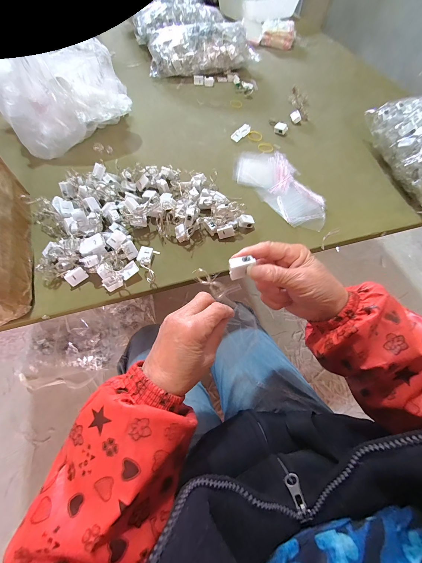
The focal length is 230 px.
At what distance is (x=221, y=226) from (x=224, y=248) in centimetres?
3.7

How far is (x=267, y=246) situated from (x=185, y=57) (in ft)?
2.334

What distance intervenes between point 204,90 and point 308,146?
1.144 ft

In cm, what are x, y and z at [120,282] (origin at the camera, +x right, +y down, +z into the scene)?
(-13.5, 0.2, 34.3)

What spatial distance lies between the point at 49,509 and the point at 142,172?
457mm

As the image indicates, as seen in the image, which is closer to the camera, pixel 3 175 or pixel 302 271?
pixel 302 271

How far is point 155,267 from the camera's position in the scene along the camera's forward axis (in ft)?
1.200

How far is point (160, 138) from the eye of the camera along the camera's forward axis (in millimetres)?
522

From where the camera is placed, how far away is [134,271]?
349mm

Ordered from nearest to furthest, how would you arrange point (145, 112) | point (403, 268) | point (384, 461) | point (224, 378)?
point (384, 461) < point (224, 378) < point (145, 112) < point (403, 268)

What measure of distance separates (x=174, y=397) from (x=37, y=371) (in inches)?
31.10

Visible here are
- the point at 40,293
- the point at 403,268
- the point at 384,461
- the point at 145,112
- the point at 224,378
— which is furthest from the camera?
the point at 403,268

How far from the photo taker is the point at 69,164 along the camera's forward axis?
476 mm

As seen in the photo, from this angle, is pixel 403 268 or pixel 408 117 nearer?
pixel 408 117

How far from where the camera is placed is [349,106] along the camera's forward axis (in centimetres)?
62.2

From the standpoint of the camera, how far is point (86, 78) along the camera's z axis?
0.474m

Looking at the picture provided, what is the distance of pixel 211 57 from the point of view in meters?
0.640

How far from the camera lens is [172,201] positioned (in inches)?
15.43

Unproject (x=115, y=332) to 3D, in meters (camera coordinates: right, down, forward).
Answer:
(-0.353, 0.190, 0.853)

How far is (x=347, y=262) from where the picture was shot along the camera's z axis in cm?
107.8

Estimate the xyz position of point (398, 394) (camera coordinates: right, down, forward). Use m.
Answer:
(0.192, 0.116, 0.236)

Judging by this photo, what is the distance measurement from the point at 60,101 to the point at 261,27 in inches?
33.44

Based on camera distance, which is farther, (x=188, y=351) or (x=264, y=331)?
(x=264, y=331)
